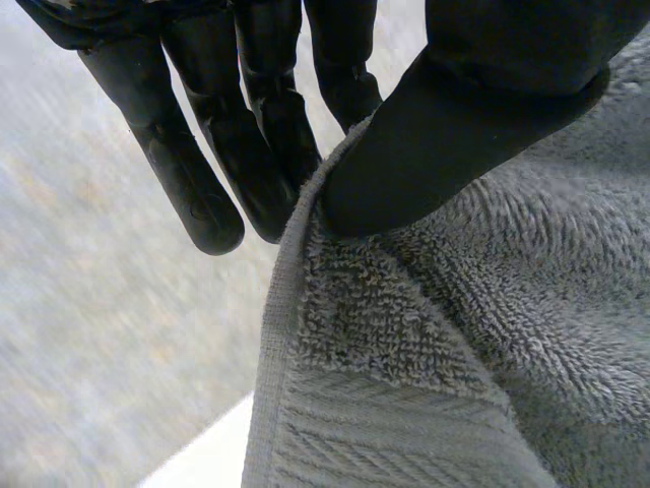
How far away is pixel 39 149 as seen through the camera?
1.797ft

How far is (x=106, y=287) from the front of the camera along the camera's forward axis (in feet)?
1.921

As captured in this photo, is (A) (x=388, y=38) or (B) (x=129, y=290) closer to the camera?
(B) (x=129, y=290)

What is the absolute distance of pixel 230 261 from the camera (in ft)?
2.139

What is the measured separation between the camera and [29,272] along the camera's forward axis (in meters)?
0.550

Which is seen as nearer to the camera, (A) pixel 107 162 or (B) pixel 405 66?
(A) pixel 107 162

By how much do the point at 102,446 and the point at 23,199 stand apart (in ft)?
1.235

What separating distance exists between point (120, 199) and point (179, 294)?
0.166 m

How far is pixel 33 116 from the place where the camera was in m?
0.543

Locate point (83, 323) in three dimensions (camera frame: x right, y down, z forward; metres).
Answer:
(-0.353, 0.111, 0.576)

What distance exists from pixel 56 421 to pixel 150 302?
0.684 feet

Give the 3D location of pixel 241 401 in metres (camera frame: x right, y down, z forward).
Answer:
(-0.142, 0.257, 0.665)

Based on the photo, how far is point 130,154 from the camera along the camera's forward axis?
591 millimetres

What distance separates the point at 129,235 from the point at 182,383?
24.6cm

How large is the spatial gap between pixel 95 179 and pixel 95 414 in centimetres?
34.7

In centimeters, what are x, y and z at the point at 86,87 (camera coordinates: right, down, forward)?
(-34.2, -22.8, 56.5)

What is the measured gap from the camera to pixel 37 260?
0.552 m

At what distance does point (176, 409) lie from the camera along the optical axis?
62.8cm

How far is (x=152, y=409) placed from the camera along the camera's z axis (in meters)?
0.616

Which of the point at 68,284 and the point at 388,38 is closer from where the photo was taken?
the point at 68,284

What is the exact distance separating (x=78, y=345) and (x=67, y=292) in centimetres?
7.9
